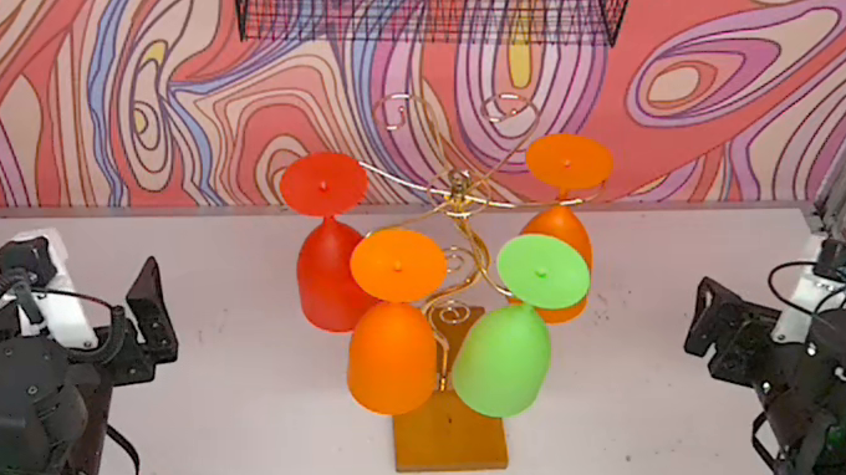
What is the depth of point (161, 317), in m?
0.70
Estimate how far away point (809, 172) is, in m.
1.27
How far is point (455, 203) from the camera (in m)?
0.81
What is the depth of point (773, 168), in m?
1.25
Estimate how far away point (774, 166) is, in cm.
125.1
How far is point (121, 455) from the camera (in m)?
0.71
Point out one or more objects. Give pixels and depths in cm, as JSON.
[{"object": "green wine glass", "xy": [502, 355], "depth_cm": 80.4}, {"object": "red wine glass", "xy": [329, 183], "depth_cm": 78.7}, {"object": "gold wire glass rack", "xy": [443, 437], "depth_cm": 100.1}]
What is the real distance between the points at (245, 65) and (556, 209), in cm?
46.7
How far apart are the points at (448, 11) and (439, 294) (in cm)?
36.6
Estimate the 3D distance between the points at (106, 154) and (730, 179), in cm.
85.9
